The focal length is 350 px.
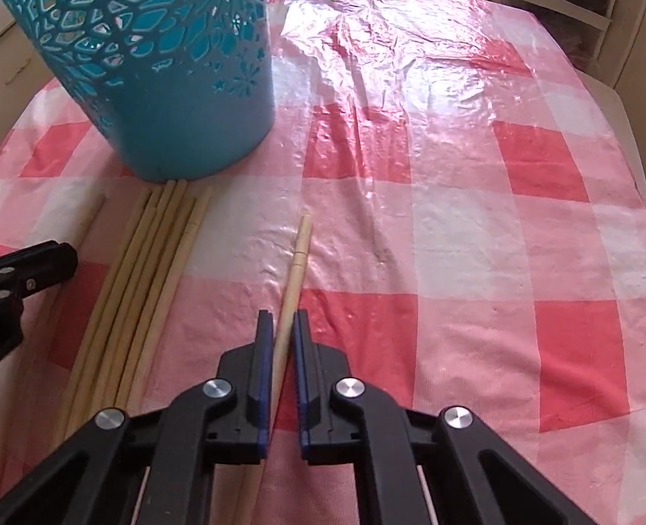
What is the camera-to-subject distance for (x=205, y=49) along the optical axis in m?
0.107

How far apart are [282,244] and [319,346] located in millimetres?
60

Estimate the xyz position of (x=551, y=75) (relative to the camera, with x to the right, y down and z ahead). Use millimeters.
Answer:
(189, -142, 201)

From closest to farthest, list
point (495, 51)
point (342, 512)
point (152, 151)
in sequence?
point (342, 512), point (152, 151), point (495, 51)

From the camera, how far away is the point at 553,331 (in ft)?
0.402

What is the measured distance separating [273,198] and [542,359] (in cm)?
14.2

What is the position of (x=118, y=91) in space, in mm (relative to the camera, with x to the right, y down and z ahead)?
(-79, -67, 105)

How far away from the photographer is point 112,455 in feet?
0.169

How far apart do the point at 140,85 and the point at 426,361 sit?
152mm

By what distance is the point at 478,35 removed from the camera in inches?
8.90

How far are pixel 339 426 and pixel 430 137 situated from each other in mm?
155

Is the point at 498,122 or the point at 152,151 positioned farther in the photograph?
the point at 498,122

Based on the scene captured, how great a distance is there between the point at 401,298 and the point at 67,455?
0.402 feet

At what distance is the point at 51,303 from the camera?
0.449ft

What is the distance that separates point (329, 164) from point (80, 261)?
0.141 metres

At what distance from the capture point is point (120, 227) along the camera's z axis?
15.7cm

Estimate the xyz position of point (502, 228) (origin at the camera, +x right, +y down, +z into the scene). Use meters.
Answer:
(0.086, -0.014, 0.147)

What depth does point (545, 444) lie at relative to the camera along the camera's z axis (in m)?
0.101

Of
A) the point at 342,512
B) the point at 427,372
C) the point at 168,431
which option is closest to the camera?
the point at 168,431

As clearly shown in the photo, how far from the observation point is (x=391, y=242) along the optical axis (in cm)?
14.6

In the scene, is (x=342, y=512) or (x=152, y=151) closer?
(x=342, y=512)

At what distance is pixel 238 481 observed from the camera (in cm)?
10.4

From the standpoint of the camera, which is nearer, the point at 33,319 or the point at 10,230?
the point at 33,319
